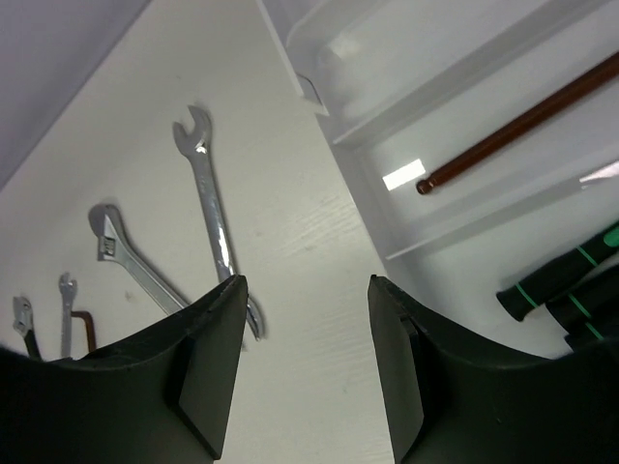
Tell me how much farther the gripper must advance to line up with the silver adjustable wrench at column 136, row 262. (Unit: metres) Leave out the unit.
0.154
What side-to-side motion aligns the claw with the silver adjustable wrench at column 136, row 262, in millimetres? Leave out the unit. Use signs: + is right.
-179
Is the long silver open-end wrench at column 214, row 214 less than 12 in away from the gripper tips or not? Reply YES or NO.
YES
